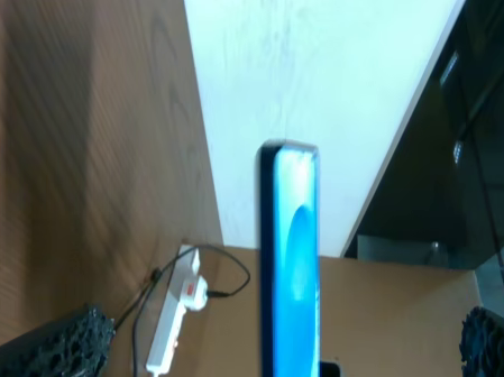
The sideways and vertical offset from the gripper's axis to the phone at (287, 168) is 0.0 centimetres to the right and 2.1 centimetres up.
The gripper's remaining advance to be level with the phone at (287, 168) is 6.0 centimetres.
